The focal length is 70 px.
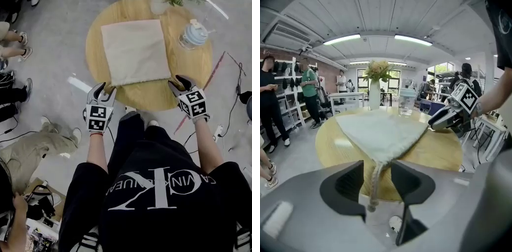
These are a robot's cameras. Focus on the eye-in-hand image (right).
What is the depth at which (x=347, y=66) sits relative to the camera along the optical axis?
428.1 centimetres

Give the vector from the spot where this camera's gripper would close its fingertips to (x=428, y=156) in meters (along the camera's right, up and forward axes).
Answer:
(0.103, -0.021, 0.045)

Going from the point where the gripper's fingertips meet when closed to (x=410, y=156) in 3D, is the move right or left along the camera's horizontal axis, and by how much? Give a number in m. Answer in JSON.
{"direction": "right", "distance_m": 0.060}

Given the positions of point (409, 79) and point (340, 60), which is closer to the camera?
point (340, 60)

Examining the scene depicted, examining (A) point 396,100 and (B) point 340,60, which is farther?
(A) point 396,100

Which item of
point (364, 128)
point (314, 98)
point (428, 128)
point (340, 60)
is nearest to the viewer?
point (364, 128)

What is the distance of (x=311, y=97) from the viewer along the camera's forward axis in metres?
1.14

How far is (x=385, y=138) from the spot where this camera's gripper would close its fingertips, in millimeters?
87

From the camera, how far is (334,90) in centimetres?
397.8

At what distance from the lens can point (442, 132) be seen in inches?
10.32

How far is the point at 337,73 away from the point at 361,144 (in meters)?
6.17

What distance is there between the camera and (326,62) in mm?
2400

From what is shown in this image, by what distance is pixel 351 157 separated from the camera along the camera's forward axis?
0.443ft

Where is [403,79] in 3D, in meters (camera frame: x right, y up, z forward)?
(1.432, 3.622, 5.191)

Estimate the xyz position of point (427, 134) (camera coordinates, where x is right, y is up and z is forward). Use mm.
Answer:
(147, -29, 247)

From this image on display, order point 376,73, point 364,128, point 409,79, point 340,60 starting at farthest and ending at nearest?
1. point 409,79
2. point 340,60
3. point 376,73
4. point 364,128

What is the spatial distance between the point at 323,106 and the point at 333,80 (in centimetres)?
289.6

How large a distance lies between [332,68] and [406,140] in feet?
18.93

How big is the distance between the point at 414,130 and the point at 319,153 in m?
0.28

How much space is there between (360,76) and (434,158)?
21.273 feet

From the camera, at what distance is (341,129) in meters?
0.22

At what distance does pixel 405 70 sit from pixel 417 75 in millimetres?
1074

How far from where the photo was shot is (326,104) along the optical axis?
6.736ft

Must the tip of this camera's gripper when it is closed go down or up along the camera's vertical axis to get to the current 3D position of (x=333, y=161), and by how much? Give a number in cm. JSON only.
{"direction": "down", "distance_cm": 2.2}

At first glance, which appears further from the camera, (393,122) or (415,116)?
(415,116)

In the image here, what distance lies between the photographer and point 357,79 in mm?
4936

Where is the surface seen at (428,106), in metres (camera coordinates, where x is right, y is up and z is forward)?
(1.586, 0.724, 2.530)
